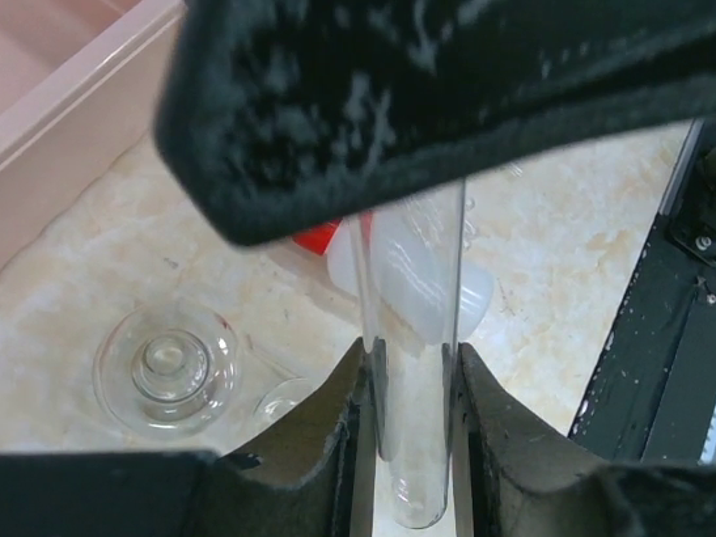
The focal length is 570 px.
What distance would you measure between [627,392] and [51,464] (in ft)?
1.569

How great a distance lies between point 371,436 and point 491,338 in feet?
1.060

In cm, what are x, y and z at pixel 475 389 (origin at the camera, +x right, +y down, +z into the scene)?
(2.2, 2.3, 10.5)

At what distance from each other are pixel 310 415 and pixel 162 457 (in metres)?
0.060

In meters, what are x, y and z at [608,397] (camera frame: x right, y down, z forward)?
(0.202, 0.104, 0.435)

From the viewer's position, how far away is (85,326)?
0.363 m

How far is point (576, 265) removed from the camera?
0.466 meters

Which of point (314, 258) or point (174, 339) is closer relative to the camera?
point (174, 339)

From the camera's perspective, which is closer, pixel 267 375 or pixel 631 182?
pixel 267 375

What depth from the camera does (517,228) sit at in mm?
461

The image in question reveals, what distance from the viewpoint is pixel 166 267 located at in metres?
0.384

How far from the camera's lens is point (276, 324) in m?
0.391

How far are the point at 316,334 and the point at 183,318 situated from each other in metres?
0.086

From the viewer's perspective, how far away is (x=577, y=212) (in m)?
0.482

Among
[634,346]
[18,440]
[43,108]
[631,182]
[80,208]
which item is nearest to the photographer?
[43,108]

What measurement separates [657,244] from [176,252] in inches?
16.06

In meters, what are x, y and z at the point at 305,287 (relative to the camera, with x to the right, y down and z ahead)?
(-0.036, 0.014, 0.403)

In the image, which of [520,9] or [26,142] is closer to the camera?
[520,9]

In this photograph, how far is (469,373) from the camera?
115 mm

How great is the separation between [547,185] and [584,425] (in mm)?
204

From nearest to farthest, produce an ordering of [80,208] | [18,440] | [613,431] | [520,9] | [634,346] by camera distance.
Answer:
[520,9] < [18,440] < [80,208] < [613,431] < [634,346]

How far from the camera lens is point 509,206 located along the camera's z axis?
18.32 inches

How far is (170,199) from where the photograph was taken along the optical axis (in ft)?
1.305
